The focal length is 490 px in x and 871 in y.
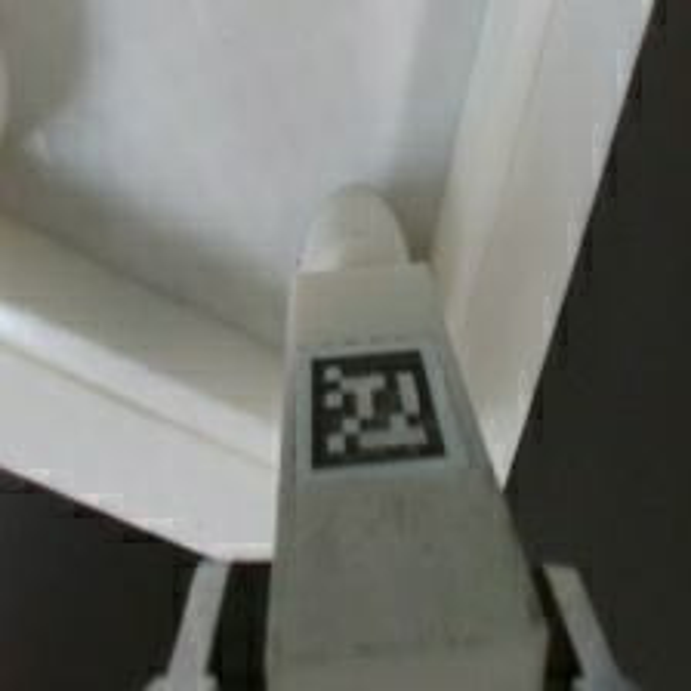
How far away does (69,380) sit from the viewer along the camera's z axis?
0.393ft

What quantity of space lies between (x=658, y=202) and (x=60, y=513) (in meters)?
0.197

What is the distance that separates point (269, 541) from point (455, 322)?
0.060 m

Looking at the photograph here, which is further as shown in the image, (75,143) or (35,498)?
(35,498)

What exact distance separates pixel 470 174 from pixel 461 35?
0.081 ft

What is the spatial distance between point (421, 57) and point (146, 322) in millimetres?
83

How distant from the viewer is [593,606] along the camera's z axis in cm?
18.0

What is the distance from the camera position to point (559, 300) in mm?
118

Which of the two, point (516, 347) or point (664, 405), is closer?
point (516, 347)

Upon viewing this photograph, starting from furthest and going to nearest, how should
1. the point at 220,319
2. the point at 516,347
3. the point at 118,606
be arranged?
1. the point at 118,606
2. the point at 220,319
3. the point at 516,347

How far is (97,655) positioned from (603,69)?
19.2 cm

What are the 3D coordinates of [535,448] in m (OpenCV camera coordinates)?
(0.062, 0.020, 0.163)

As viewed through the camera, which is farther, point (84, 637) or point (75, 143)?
point (84, 637)

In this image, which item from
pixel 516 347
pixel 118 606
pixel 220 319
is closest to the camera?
pixel 516 347

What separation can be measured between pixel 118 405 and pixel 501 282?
0.314ft

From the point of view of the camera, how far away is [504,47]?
0.108 m

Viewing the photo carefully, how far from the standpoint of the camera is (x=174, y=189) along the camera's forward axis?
135 mm

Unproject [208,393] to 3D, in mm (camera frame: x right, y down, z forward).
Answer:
(-36, 8, 124)

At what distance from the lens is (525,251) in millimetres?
115

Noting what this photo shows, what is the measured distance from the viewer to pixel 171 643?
17.9 centimetres

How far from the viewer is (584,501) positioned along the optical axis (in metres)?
0.169

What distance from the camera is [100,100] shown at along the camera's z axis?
0.424ft

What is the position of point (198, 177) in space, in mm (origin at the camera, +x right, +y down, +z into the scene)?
(-42, -25, 135)
